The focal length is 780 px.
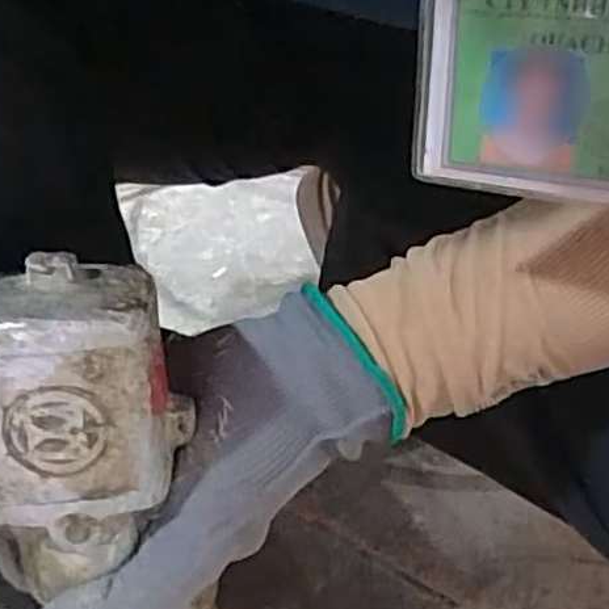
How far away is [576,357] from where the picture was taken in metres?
0.258

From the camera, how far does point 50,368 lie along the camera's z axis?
0.209 meters

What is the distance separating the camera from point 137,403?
0.713 ft

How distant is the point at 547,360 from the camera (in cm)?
25.6

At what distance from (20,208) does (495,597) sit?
34.4 centimetres

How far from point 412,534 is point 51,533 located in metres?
0.302

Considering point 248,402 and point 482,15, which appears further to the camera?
point 248,402

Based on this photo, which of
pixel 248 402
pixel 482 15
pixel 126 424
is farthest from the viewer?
pixel 248 402

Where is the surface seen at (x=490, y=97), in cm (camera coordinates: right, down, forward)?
(4.8, -5.3, 20.0)

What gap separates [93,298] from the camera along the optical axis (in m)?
0.217

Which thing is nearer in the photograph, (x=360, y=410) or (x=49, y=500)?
(x=49, y=500)

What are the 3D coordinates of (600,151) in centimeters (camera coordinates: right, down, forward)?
(7.6, -3.9, 19.4)

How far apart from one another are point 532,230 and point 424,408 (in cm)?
7.1

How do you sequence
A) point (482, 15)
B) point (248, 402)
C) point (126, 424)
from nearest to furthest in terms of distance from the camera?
point (482, 15)
point (126, 424)
point (248, 402)

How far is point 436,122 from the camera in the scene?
0.208 meters

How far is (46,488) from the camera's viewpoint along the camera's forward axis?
0.723 feet

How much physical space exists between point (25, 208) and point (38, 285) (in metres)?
0.041

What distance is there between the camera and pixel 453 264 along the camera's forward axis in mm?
262

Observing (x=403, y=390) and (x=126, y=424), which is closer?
(x=126, y=424)

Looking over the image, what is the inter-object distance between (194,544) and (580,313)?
0.466ft

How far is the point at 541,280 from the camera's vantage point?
0.248 m

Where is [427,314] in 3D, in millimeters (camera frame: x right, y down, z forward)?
(41, 3, 253)

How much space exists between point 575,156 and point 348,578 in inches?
13.38
